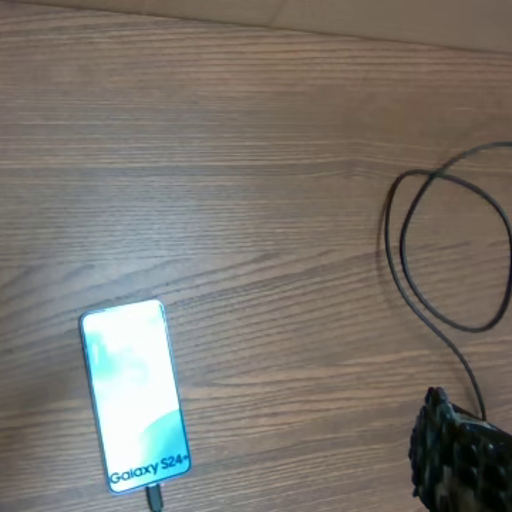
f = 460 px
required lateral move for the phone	left
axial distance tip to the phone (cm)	25
